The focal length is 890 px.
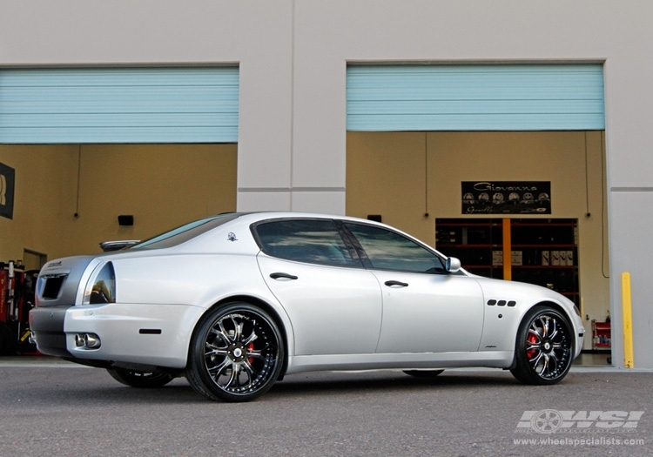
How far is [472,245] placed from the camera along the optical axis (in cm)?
1873

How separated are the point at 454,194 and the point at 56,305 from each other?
13.7 metres

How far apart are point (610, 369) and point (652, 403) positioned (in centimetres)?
363

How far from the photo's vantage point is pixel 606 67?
34.4ft

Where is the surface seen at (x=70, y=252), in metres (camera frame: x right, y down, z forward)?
(-5.61, 0.51, 19.55)

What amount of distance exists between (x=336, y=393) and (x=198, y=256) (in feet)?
5.12

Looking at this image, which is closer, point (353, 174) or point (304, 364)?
point (304, 364)

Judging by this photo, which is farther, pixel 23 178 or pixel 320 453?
pixel 23 178

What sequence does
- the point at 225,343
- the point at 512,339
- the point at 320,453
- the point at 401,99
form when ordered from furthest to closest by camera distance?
the point at 401,99 → the point at 512,339 → the point at 225,343 → the point at 320,453

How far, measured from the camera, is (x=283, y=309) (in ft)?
20.1

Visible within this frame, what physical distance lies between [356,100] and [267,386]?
5.44 metres

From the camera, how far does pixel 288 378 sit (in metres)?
8.38

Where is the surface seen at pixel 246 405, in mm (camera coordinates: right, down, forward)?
(-517, 1147, 5793)

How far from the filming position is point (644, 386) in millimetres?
7500

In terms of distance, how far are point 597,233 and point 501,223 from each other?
201 centimetres

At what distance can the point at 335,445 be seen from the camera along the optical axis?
14.2 feet

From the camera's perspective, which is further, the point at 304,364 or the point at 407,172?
the point at 407,172

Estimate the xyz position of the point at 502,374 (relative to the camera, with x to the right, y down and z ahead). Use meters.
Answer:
(1.72, 1.43, 8.70)

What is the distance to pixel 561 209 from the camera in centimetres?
1869

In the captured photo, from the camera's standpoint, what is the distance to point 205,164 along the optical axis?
19.6 meters

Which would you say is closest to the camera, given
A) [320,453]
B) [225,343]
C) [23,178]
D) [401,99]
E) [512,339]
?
[320,453]

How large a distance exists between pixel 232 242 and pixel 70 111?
5.49 metres

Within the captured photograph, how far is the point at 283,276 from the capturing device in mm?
6191
